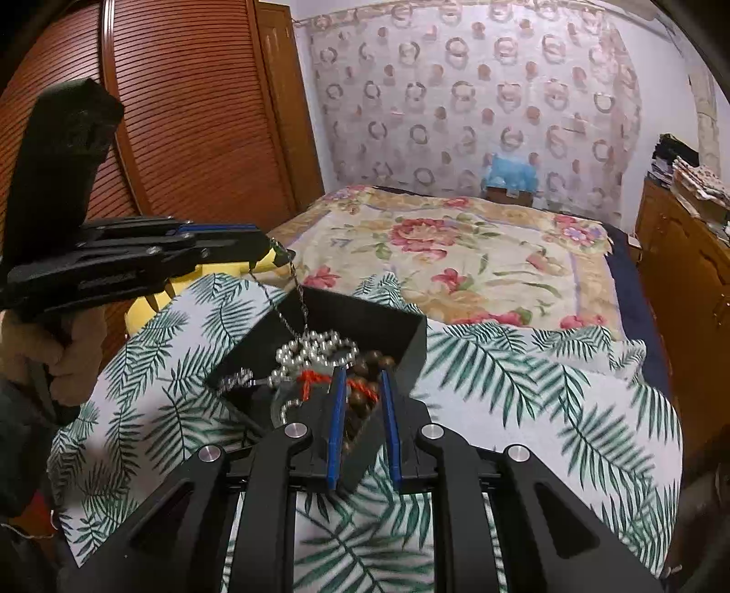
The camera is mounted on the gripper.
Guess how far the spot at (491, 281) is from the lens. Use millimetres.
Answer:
747 mm
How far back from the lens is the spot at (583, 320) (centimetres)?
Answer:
57.0 cm
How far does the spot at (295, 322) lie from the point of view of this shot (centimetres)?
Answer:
26.3 cm
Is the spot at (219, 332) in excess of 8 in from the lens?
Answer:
Yes
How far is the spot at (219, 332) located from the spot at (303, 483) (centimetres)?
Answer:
30.1 cm
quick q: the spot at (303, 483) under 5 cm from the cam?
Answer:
No
